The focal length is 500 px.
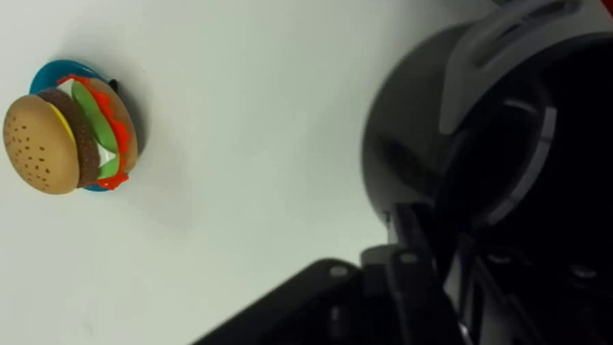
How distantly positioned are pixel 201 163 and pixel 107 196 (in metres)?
0.102

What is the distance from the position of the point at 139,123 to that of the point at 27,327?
0.292 m

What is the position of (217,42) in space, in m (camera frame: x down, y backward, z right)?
(-0.081, -0.315, -0.055)

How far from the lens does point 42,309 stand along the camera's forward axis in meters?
0.496

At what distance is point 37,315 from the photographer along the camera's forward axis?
1.646 feet

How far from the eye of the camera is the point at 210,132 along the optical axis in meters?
0.341

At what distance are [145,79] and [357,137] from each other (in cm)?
15.5

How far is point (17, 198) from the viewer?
45.3cm

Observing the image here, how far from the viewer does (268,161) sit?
0.329 meters

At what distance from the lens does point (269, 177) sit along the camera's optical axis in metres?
0.333

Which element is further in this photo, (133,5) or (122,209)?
(122,209)

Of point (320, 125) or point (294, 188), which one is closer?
point (320, 125)

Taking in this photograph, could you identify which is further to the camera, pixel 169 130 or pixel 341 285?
pixel 169 130

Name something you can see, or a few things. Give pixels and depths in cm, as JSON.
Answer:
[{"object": "toy burger", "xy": [67, 137], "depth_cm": 30.7}]

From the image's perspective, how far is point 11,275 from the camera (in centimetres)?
49.8

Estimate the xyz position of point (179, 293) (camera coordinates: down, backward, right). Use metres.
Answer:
(0.097, -0.407, -0.102)

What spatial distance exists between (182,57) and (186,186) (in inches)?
3.64

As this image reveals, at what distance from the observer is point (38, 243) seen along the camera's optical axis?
462 millimetres
